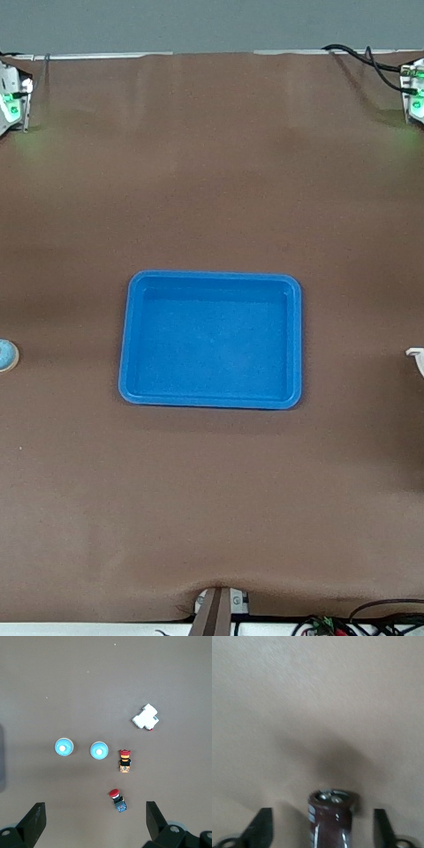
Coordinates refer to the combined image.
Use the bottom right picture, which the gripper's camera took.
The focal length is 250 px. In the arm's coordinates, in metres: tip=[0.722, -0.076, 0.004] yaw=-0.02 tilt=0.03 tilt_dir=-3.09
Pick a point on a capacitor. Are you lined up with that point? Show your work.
Capacitor: pixel (330, 836)
Going straight down, the gripper lands at: (322, 828)
Error right in the picture ≈ 0.007 m
Error up in the picture ≈ 0.006 m, ignoring height (the point only appears below the landing spot because of the viewpoint)
Picture right, in the arm's axes = (cos(yaw), sin(yaw)) = (cos(-0.02), sin(-0.02)) = (1.000, -0.020)
Picture up, in the arm's axes = (-sin(yaw), cos(yaw)) = (0.020, 1.000)
Move = error right * picture right + error up * picture up = 0.007 * (1.000, -0.020) + 0.006 * (0.020, 1.000) = (0.007, 0.006) m
Goal = tip + move = (0.722, -0.076) + (0.007, 0.006) = (0.729, -0.070) m
Length of the move = sqrt(0.007^2 + 0.006^2) = 0.009 m
Lined up (within 0.02 m)? 0.009 < 0.02, so yes
